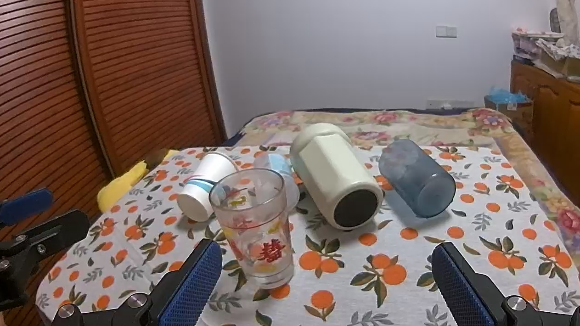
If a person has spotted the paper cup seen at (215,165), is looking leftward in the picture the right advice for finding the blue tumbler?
no
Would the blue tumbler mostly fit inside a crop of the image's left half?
no
